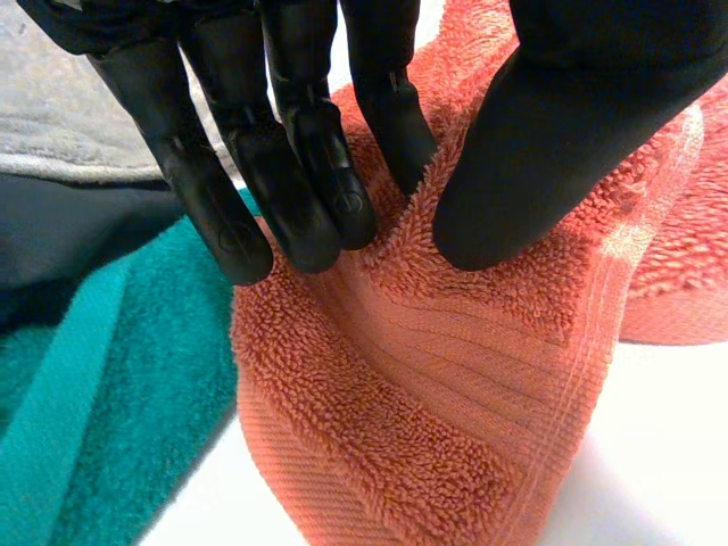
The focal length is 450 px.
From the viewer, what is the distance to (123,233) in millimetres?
185

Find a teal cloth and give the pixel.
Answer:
(104, 377)

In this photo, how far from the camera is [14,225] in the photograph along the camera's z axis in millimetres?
162

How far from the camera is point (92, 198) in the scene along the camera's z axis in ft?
0.587

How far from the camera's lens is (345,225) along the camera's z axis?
0.123 metres

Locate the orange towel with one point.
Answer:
(455, 398)
